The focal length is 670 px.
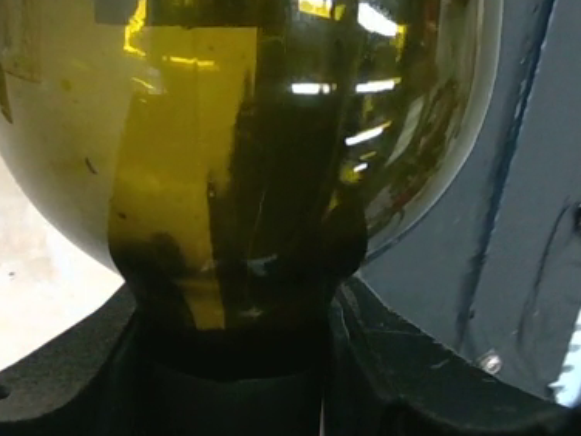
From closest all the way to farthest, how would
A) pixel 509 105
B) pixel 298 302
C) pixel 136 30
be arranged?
pixel 136 30, pixel 298 302, pixel 509 105

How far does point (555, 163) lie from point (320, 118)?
0.672 ft

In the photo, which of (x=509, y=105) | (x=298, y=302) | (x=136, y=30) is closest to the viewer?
(x=136, y=30)

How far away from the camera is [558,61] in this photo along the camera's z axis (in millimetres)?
243

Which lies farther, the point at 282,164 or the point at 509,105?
the point at 509,105

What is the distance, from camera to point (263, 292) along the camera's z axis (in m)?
0.10

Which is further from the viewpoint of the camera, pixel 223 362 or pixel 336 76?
pixel 223 362

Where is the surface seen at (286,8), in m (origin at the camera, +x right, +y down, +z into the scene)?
(-0.001, -0.024, 0.075)

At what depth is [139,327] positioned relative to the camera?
0.337ft

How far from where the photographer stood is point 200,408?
0.10m

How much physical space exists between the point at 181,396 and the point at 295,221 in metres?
0.04

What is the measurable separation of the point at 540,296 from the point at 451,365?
214mm

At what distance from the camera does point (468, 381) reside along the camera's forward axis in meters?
0.08

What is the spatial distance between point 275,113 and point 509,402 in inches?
1.60

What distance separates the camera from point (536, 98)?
0.812 feet

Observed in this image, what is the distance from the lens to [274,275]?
93 millimetres

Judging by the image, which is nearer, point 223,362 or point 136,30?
point 136,30

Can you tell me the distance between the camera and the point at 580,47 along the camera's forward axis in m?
0.24

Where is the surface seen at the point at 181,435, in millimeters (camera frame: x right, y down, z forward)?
(-17, 33, 104)

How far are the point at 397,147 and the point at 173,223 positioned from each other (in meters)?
0.03

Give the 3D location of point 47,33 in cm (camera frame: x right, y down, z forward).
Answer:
(-3.0, -2.3, 7.8)

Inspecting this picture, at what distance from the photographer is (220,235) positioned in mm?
86
